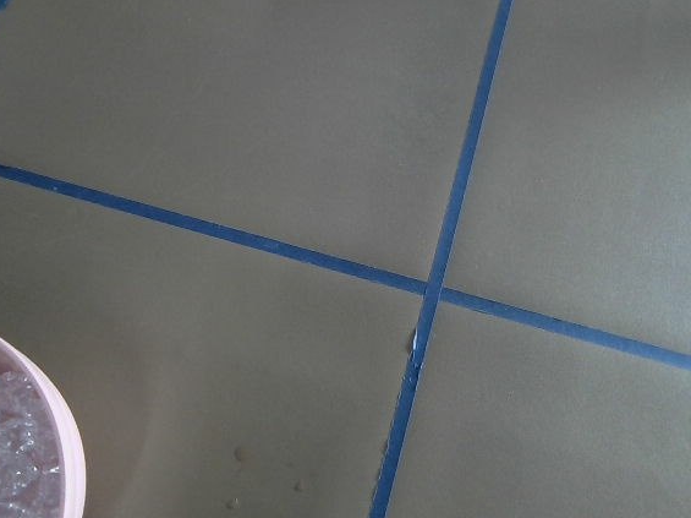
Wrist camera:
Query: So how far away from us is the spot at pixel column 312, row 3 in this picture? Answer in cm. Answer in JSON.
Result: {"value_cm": 47.0}
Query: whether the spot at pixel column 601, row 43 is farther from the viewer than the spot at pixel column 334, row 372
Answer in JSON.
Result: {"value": true}
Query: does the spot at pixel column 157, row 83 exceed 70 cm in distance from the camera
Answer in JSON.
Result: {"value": false}
